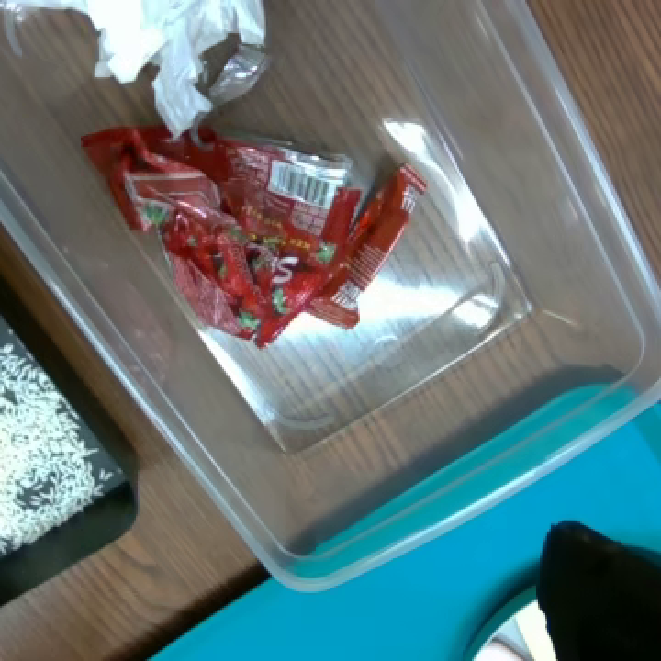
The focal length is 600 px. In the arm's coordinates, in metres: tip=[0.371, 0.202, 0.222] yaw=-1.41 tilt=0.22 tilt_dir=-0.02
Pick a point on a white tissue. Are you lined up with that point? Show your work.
White tissue: pixel (153, 30)
Spot straight below the gripper: (239, 302)
Error right in the picture ≈ -0.036 m
Error up in the picture ≈ 0.116 m
Picture right, in the arm's axes = (cos(yaw), sin(yaw)) = (cos(-1.41), sin(-1.41)) = (0.160, -0.987)
Picture up, in the arm's axes = (-sin(yaw), cos(yaw)) = (0.987, 0.160)
Move = error right × picture right + error up × picture up = -0.036 × (0.160, -0.987) + 0.116 × (0.987, 0.160) = (0.109, 0.054) m
Goal = tip + move = (0.371, 0.202) + (0.109, 0.054) = (0.480, 0.256) m
Length of the move = √(0.109² + 0.054²) = 0.122 m
Lined up (within 0.02 m)? 0.122 ≥ 0.02, so no
